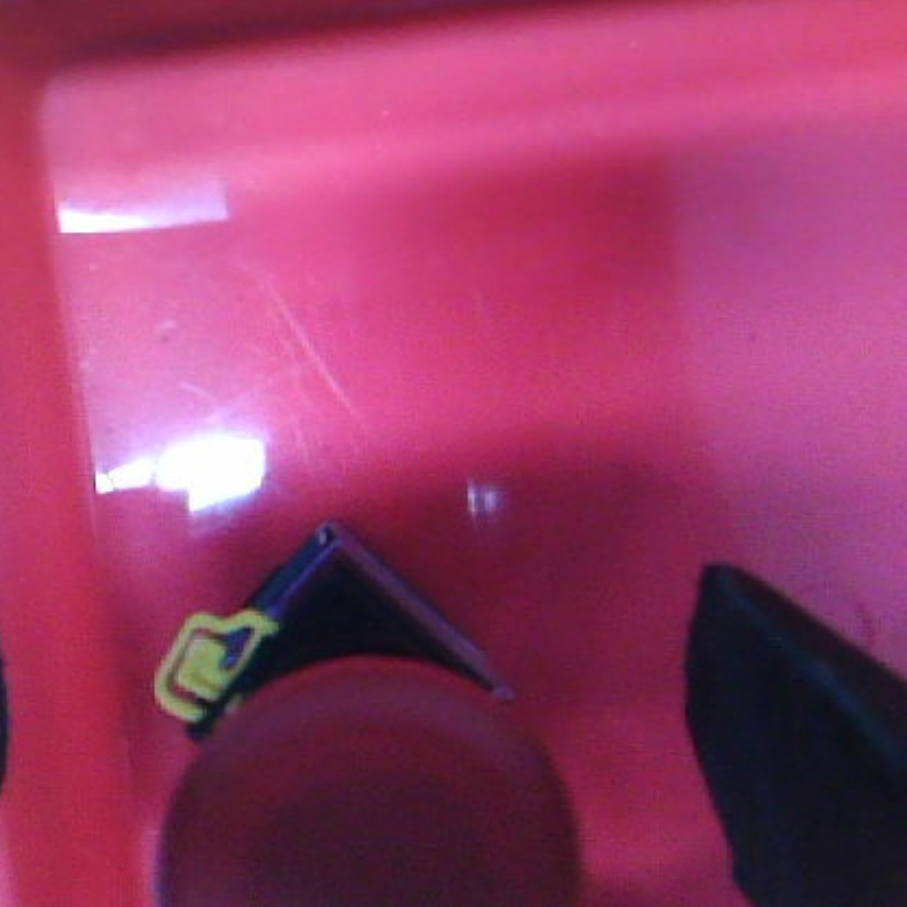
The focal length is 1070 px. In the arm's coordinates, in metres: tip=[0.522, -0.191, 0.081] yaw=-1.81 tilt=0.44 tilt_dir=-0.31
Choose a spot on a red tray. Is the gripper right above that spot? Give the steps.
Red tray: at (603, 259)
Going straight down, the gripper lands at: (370, 658)
Offset right in the image ≈ 0.041 m
Offset up in the image ≈ 0.052 m
Image right, in the arm's axes = (cos(yaw), sin(yaw)) = (cos(-1.81), sin(-1.81)) = (-0.237, -0.972)
Image up, in the arm's axes = (-sin(yaw), cos(yaw)) = (0.972, -0.237)
Move = offset right × image right + offset up × image up = 0.041 × (-0.237, -0.972) + 0.052 × (0.972, -0.237) = (0.041, -0.052) m
Goal = tip + move = (0.522, -0.191) + (0.041, -0.052) = (0.563, -0.243) m
Length of the move = √(0.041² + (-0.052)²) = 0.066 m
Lined up (within 0.02 m)? 0.066 ≥ 0.02, so no
